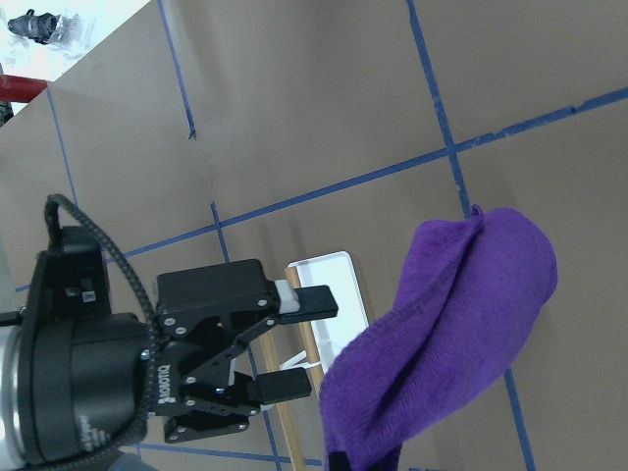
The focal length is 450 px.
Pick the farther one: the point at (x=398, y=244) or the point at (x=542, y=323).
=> the point at (x=398, y=244)
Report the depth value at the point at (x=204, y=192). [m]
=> approximately 0.770 m
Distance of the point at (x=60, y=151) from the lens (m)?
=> approximately 1.005 m
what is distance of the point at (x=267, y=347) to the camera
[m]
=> approximately 0.561 m
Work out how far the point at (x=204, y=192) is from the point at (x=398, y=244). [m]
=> approximately 0.359 m
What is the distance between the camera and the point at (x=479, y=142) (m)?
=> approximately 0.513 m
